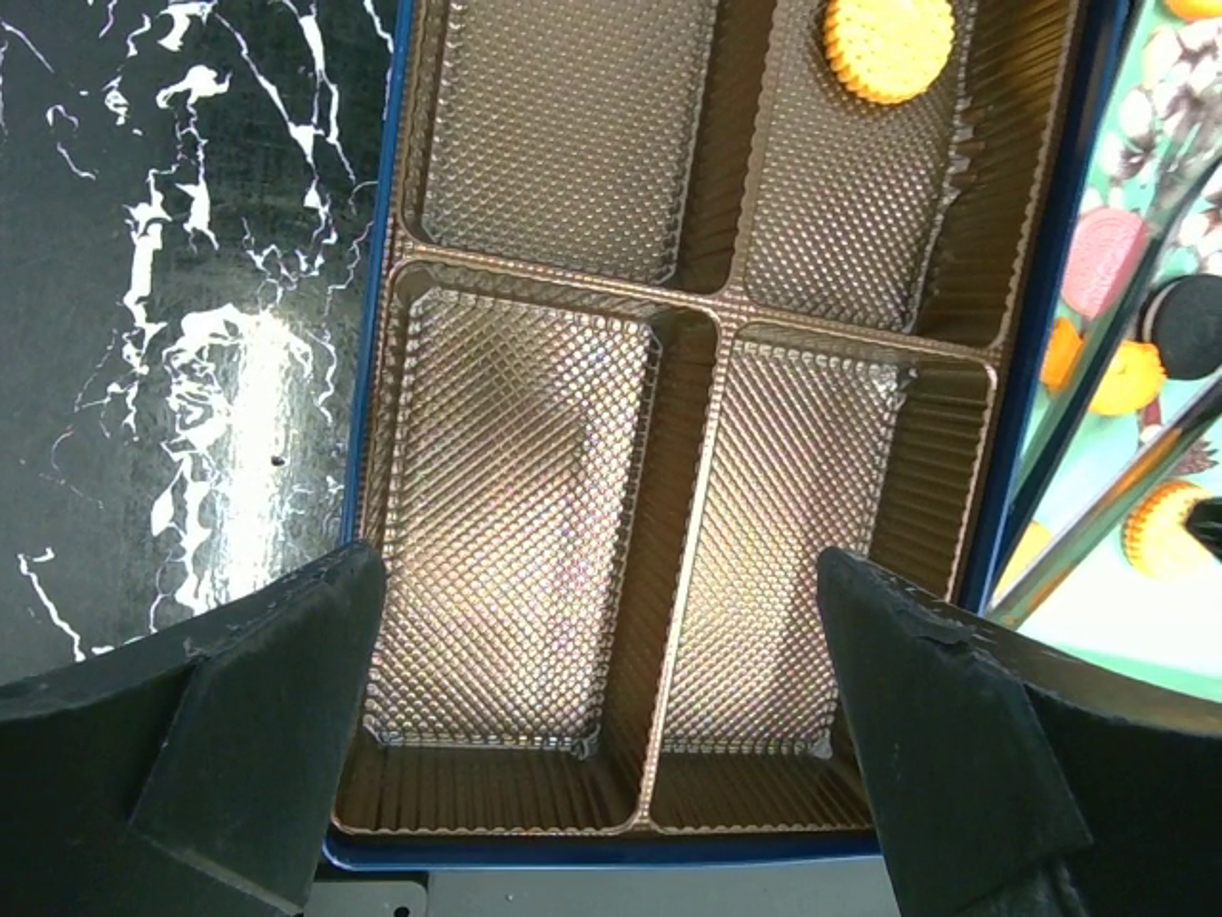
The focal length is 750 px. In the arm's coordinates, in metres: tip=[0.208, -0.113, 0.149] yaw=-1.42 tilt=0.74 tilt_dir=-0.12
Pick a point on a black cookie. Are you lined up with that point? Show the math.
Black cookie: at (1180, 316)
Where the gripper would land if lowered vertically: (527, 466)
Error right in the image: about 0.283 m
Error up in the image: about 0.059 m
Image right, in the arm's axes = (cos(yaw), sin(yaw)) = (cos(-1.42), sin(-1.42)) = (0.150, -0.989)
Image up, in the arm's axes = (-sin(yaw), cos(yaw)) = (0.989, 0.150)
Move = error right * image right + error up * image up = 0.283 * (0.150, -0.989) + 0.059 * (0.989, 0.150) = (0.101, -0.271) m
Goal = tip + move = (0.208, -0.113) + (0.101, -0.271) = (0.309, -0.384) m
Length of the move = sqrt(0.101^2 + (-0.271)^2) = 0.289 m
Lined up (within 0.02 m)? 0.289 >= 0.02, so no
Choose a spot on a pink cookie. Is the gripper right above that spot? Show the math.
Pink cookie: at (1110, 234)
Where the gripper would land if lowered vertically: (527, 466)
Error right in the image: about 0.250 m
Error up in the image: about 0.094 m
Image right, in the arm's axes = (cos(yaw), sin(yaw)) = (cos(-1.42), sin(-1.42)) = (0.150, -0.989)
Image up, in the arm's axes = (-sin(yaw), cos(yaw)) = (0.989, 0.150)
Move = error right * image right + error up * image up = 0.250 * (0.150, -0.989) + 0.094 * (0.989, 0.150) = (0.130, -0.233) m
Goal = tip + move = (0.208, -0.113) + (0.130, -0.233) = (0.338, -0.346) m
Length of the move = sqrt(0.130^2 + (-0.233)^2) = 0.267 m
Lined up (within 0.02 m)? 0.267 >= 0.02, so no
